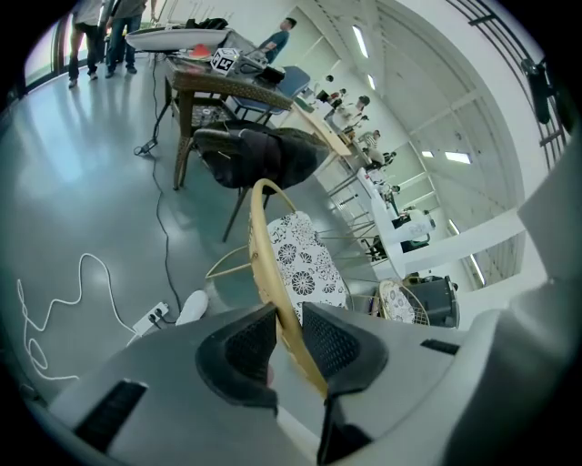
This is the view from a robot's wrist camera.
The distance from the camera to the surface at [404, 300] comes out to 84 cm.
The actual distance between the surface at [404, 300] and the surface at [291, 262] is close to 107 cm.
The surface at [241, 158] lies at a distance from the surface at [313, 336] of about 43 cm.
